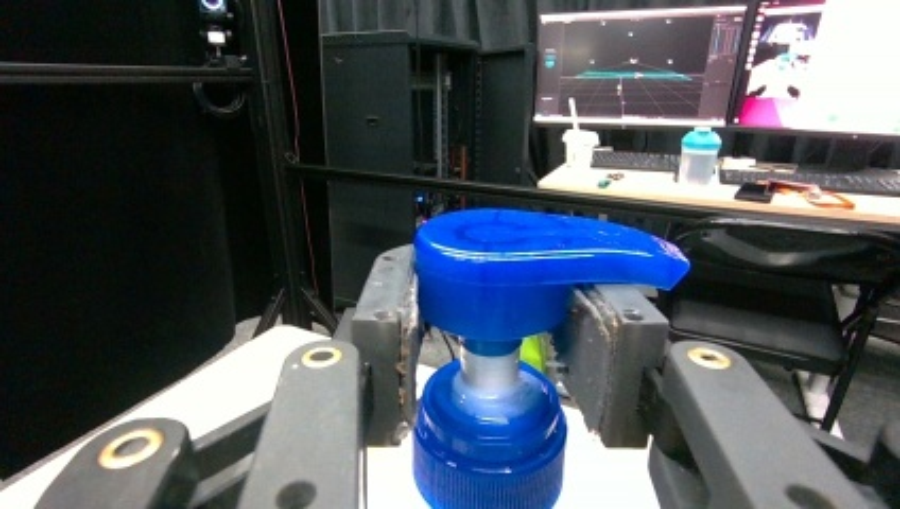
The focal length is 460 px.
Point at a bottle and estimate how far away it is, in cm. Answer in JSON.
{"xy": [701, 143], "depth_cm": 112.1}
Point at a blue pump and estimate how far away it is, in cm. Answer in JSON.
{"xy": [504, 454], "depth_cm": 9.0}
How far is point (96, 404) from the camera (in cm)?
127.2
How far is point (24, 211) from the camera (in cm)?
101.9
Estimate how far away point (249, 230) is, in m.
1.691
